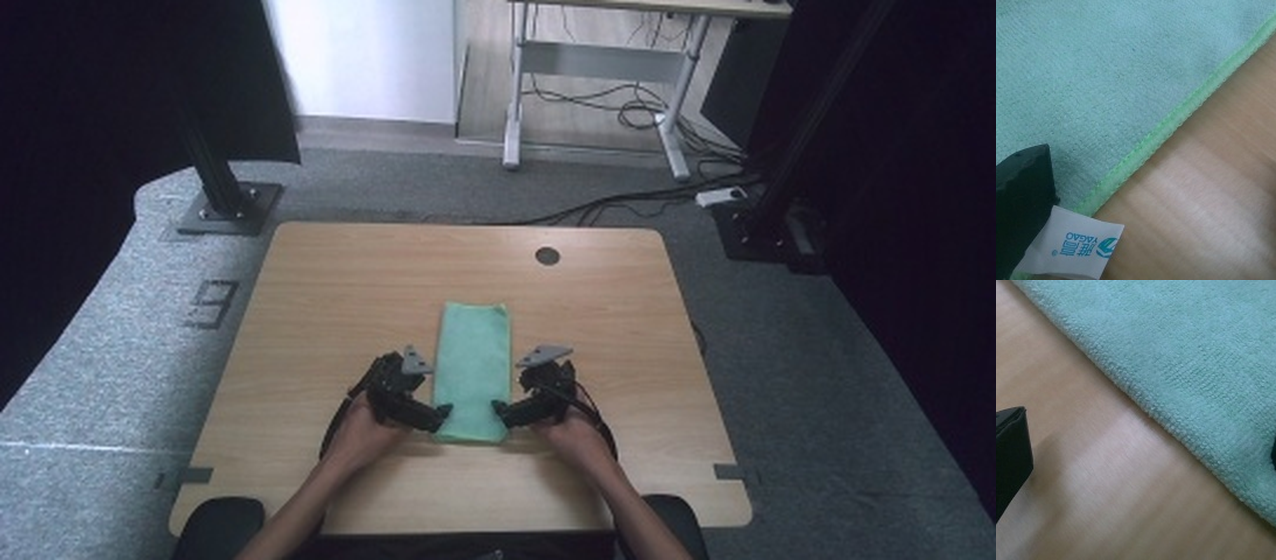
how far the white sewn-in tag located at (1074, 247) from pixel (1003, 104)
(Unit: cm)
6.3 cm
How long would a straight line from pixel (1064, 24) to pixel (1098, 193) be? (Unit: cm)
8.1 cm
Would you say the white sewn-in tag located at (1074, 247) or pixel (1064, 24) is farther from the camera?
pixel (1064, 24)
